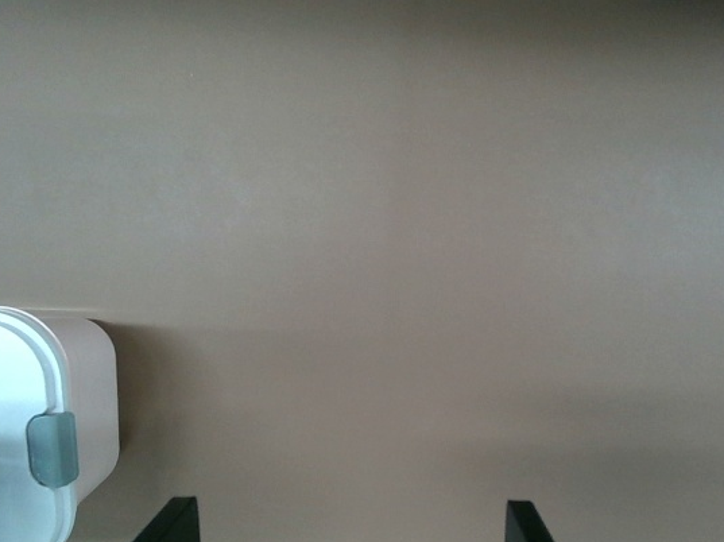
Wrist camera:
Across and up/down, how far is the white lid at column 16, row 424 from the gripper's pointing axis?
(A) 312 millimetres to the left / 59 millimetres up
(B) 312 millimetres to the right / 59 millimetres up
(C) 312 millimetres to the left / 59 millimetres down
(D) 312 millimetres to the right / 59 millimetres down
(C) 312 millimetres to the left / 59 millimetres down
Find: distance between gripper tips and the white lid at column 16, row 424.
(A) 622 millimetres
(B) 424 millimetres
(B) 424 millimetres
